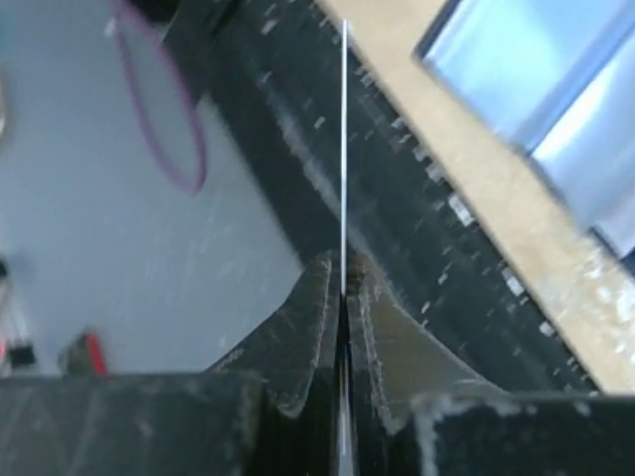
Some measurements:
I need the depth offset of the point at (135,292) relative to the point at (237,325), please. Give it in millimeters. Number only. Answer: 95
How much distance lies between the point at (135,292) and the point at (45,196), point to point (millimeters)? Number only. Answer: 184
Quick one: depth of the point at (45,196) (millimeters)? Number only. Answer: 650
